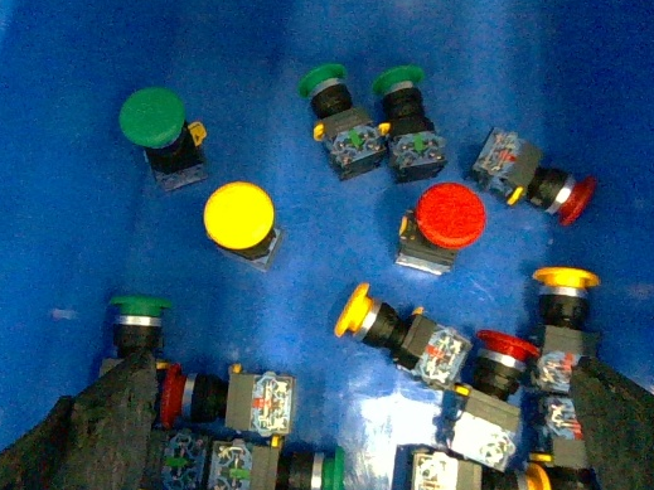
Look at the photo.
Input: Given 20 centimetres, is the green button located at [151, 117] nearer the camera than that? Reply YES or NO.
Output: NO.
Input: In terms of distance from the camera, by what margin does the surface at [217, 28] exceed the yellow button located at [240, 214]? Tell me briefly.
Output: By about 12.7 centimetres.
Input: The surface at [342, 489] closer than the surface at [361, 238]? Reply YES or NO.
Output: YES.
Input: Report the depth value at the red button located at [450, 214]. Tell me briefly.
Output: The red button located at [450, 214] sits about 27.7 centimetres away.
